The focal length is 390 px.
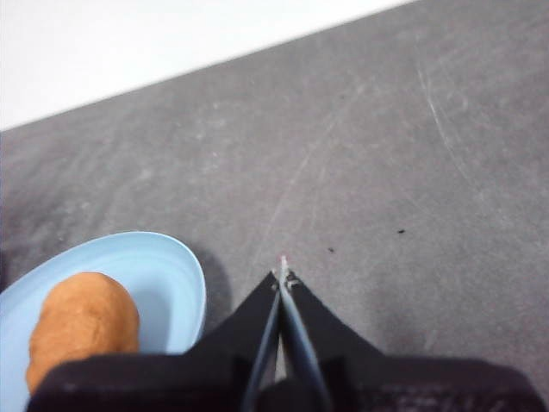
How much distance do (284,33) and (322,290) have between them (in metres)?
0.578

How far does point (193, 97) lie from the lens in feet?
2.020

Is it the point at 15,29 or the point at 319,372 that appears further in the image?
the point at 15,29

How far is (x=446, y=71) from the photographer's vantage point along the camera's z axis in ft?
1.464

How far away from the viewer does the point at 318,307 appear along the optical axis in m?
0.101

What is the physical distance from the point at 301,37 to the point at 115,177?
0.422 m

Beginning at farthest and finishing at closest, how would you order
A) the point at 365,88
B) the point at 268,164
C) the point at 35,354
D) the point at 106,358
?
the point at 365,88
the point at 268,164
the point at 35,354
the point at 106,358

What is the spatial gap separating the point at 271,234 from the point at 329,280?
0.072 metres

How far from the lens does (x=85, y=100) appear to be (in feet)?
2.492

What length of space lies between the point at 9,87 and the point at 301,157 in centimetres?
64.6

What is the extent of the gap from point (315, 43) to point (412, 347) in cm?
56.1

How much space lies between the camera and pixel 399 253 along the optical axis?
0.884 ft

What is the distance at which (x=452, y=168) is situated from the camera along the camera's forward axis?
1.047 ft

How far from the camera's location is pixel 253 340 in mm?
84

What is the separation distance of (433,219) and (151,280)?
223mm

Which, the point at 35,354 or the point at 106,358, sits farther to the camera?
the point at 35,354

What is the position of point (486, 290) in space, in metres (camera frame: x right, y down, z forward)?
(0.126, 0.050, 0.231)

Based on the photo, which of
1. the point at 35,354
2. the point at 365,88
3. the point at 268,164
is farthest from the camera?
the point at 365,88

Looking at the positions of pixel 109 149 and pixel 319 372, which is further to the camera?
pixel 109 149

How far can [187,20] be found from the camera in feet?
2.243

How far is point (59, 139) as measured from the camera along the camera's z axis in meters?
0.640

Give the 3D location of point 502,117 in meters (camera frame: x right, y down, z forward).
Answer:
(0.207, -0.081, 0.352)

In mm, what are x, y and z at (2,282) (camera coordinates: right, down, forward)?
(-261, 73, 378)
